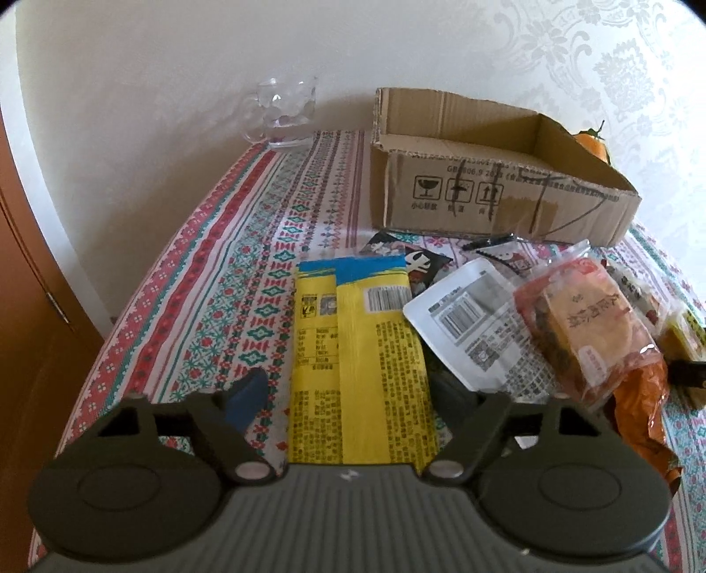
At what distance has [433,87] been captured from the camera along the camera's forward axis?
0.39 meters

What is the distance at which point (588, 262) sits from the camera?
162 millimetres

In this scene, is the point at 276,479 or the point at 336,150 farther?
the point at 336,150

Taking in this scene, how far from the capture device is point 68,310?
598 millimetres

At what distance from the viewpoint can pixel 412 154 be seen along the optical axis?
0.21m

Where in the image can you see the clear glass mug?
[287, 110]

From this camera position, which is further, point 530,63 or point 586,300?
point 530,63

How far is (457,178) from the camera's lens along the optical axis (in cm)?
21.8

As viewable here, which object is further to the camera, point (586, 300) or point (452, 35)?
point (452, 35)

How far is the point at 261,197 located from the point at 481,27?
0.39 meters

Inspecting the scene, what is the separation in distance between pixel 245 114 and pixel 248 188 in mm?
202

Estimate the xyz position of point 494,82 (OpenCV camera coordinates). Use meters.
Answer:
(0.210, -0.311, 0.372)

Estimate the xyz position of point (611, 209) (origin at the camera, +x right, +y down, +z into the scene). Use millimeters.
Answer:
(230, -77, 215)

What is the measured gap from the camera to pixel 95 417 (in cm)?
13.9

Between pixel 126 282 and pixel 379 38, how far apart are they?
29.75 inches

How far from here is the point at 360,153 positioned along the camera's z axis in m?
0.39

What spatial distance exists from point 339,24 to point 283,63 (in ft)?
0.32

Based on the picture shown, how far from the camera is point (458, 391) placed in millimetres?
119
